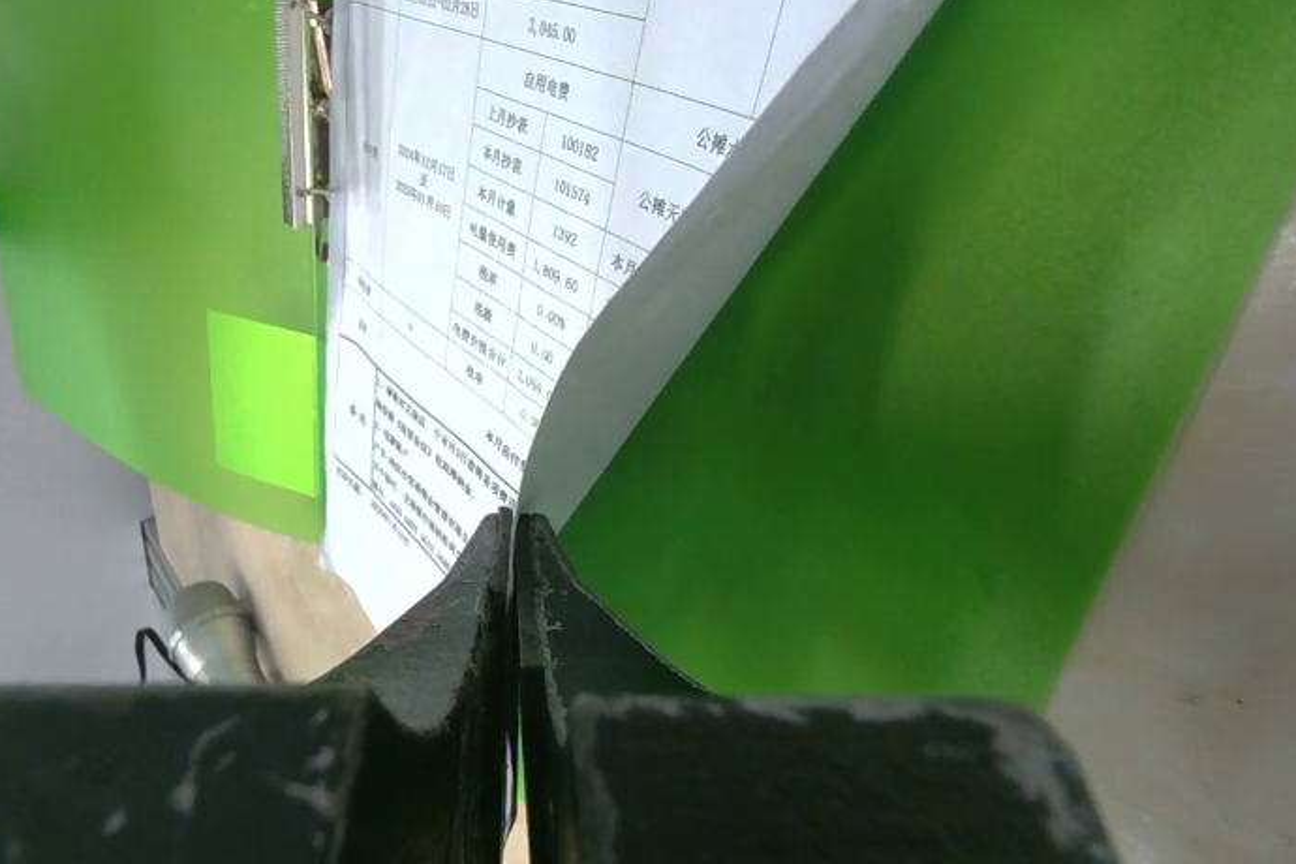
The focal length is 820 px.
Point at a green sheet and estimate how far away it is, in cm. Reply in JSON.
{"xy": [849, 524], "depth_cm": 13.2}
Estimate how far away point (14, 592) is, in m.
0.774
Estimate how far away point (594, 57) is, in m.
0.159
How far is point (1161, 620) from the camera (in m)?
0.097
